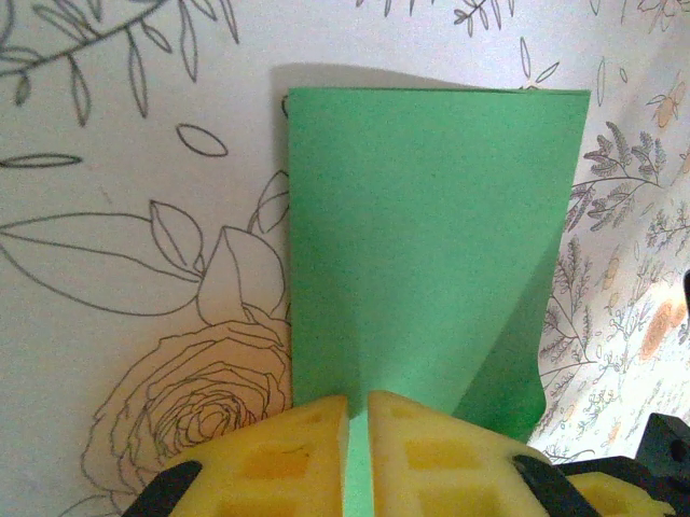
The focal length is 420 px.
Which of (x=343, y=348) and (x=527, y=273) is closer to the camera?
(x=343, y=348)

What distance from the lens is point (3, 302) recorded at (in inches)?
1.97

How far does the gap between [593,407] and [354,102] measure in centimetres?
21.2

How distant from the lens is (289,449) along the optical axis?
72mm

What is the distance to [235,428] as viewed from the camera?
7.7cm

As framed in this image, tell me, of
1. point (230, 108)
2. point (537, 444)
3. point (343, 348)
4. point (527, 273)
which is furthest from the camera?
point (537, 444)

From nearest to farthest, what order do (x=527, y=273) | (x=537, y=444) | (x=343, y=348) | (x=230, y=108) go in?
(x=230, y=108)
(x=343, y=348)
(x=527, y=273)
(x=537, y=444)

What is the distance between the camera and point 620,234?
0.162 metres

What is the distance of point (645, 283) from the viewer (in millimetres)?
200

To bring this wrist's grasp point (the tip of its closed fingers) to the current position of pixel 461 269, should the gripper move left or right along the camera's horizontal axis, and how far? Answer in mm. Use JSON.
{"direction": "right", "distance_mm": 26}

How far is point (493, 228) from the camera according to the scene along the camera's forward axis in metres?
0.105

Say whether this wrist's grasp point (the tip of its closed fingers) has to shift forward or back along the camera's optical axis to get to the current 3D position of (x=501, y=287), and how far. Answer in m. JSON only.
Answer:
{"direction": "forward", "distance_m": 0.023}

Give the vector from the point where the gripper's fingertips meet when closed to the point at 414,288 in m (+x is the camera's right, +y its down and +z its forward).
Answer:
(0.013, -0.028, 0.000)

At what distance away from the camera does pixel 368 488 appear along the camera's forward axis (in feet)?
0.345

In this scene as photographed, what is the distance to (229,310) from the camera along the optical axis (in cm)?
6.9

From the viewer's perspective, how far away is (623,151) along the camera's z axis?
5.55 inches

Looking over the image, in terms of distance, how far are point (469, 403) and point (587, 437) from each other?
0.453 feet

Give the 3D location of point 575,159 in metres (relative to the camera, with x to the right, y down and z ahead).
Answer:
(0.066, -0.029, 0.121)

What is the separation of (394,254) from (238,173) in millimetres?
37

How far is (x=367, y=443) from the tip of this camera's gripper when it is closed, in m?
0.008

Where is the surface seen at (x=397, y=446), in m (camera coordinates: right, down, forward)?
(0.008, 0.031, 0.069)

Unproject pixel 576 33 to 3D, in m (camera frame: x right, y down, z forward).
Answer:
(0.057, -0.056, 0.104)

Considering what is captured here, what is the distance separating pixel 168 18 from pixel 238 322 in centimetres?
4.5

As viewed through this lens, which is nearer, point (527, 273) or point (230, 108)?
point (230, 108)

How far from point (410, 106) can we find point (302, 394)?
0.060 meters

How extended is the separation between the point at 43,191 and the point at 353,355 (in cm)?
6.1

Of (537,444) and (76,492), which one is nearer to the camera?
(76,492)
